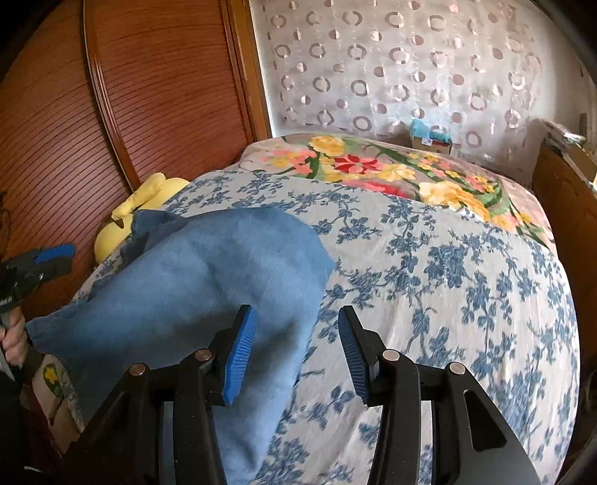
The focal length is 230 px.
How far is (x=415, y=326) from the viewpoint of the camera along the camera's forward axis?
0.200m

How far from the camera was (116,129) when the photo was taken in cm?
50.3

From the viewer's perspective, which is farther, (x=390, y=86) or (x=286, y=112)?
(x=286, y=112)

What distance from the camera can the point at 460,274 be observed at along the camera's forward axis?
0.233 meters

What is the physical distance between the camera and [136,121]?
56.2 cm

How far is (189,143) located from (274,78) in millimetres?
1389

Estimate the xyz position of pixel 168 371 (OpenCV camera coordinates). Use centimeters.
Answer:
(-4.9, 4.3, 7.1)

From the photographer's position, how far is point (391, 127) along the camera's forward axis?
1536mm

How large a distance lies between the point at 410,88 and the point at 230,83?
1.278 metres

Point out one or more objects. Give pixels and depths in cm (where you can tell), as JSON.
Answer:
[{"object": "blue floral sheet", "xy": [448, 269], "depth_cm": 24.1}, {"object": "wooden wardrobe", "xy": [123, 93]}]

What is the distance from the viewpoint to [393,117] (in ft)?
4.833

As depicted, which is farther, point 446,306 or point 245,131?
point 245,131

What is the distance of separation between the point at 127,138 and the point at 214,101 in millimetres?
455

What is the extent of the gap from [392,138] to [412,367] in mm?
1957

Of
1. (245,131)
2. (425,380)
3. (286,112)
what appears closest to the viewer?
(425,380)

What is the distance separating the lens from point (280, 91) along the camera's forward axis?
171.2 centimetres

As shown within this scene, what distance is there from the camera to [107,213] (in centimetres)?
59.5

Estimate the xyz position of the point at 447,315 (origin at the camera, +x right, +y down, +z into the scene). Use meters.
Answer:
(0.155, 0.061, 0.201)
